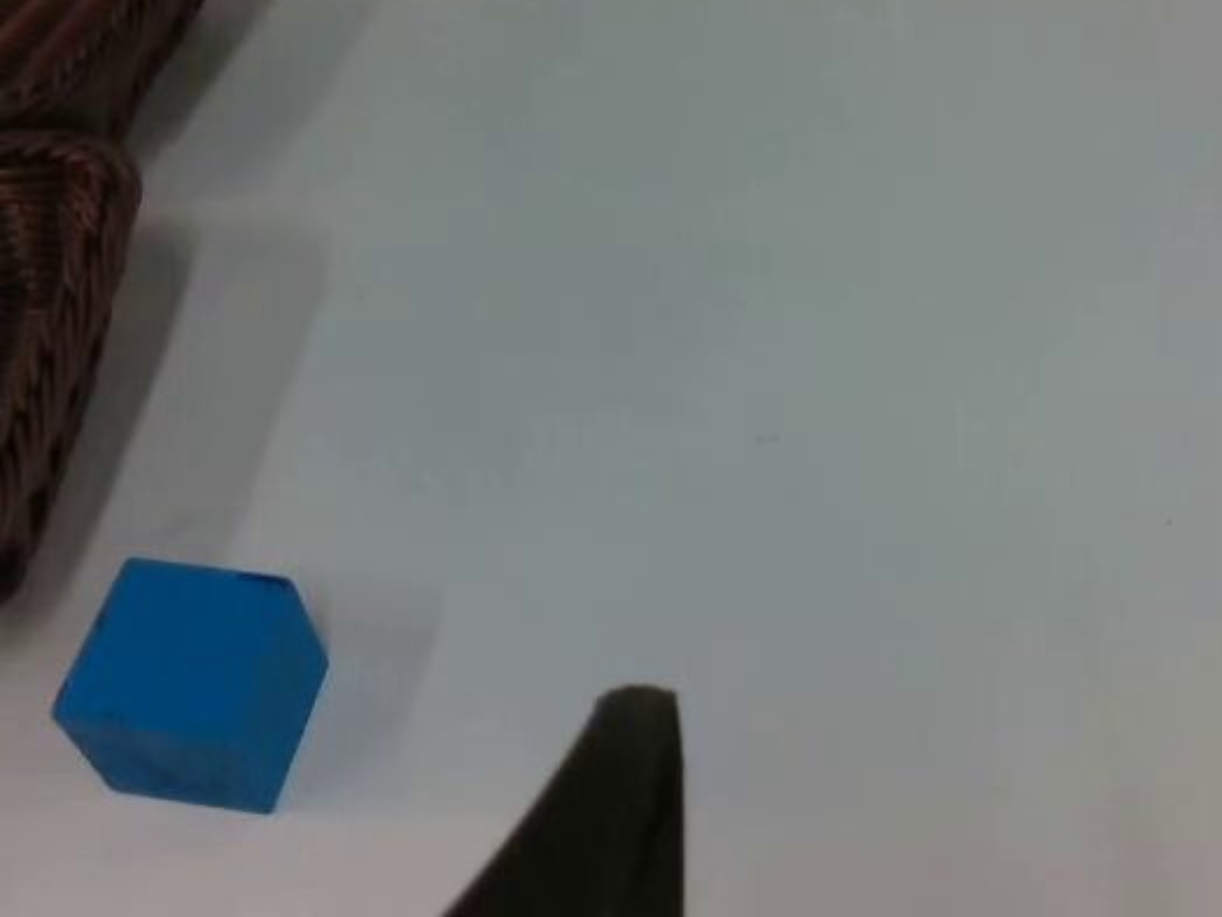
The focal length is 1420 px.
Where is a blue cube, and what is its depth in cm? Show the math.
Pixel: (194, 682)
Opposite edges: (75, 664), (314, 702)
Size in pixels = √((314 - 75)² + (702 - 664)²) = 242 px
True size ≈ 6.6 cm
Distance from the camera = focal length · true size / size in pixels = 1420 · 6.6 / 242 = 38.7 cm
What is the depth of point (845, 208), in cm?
56.1
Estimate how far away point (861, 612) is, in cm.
44.4
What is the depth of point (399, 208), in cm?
56.7
